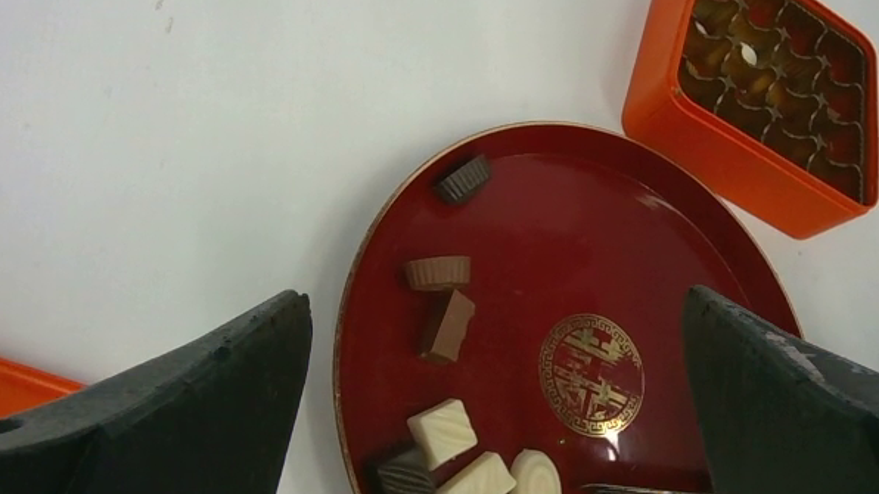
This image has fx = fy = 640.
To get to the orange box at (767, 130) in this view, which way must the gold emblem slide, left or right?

Right.

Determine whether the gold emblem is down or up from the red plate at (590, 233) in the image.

Down.

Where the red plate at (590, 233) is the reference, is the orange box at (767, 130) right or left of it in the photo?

Right.

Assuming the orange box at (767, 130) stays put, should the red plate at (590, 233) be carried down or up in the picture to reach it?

Up.

